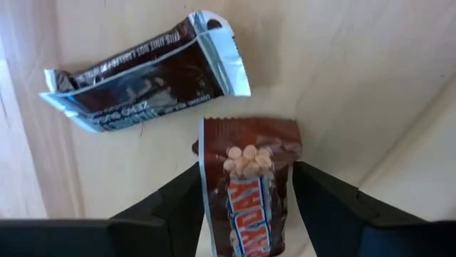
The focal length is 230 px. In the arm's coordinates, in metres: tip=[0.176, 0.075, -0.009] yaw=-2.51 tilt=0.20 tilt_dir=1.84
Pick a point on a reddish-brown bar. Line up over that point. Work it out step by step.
Reddish-brown bar: at (249, 193)
Going straight down, the gripper lands at: (251, 171)
Gap right in the image ≈ 0.000 m
Gap up in the image ≈ 0.005 m, ignoring height (the point only appears below the landing spot because of the viewpoint)
Image right, in the arm's axes = (cos(yaw), sin(yaw)) = (cos(-2.51), sin(-2.51)) = (-0.807, -0.590)
Image up, in the arm's axes = (-sin(yaw), cos(yaw)) = (0.590, -0.807)
Move = gap right × image right + gap up × image up = 0.000 × (-0.807, -0.590) + 0.005 × (0.590, -0.807) = (0.003, -0.004) m
Goal = tip + move = (0.176, 0.075) + (0.003, -0.004) = (0.179, 0.071) m
Length of the move = √(0.003² + (-0.004)²) = 0.005 m
Lined up to begin with (within 0.02 m)? 0.005 < 0.02, so yes
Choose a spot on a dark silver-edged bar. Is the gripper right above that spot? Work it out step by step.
Dark silver-edged bar: at (142, 75)
Going straight down, the gripper lands at: (251, 171)
Gap right in the image ≈ -0.037 m
Gap up in the image ≈ 0.049 m
Image right, in the arm's axes = (cos(yaw), sin(yaw)) = (cos(-2.51), sin(-2.51)) = (-0.807, -0.590)
Image up, in the arm's axes = (-sin(yaw), cos(yaw)) = (0.590, -0.807)
Move = gap right × image right + gap up × image up = -0.037 × (-0.807, -0.590) + 0.049 × (0.590, -0.807) = (0.059, -0.018) m
Goal = tip + move = (0.176, 0.075) + (0.059, -0.018) = (0.235, 0.057) m
Length of the move = √(0.059² + (-0.018)²) = 0.062 m
Lined up (within 0.02 m)? 0.062 ≥ 0.02, so no
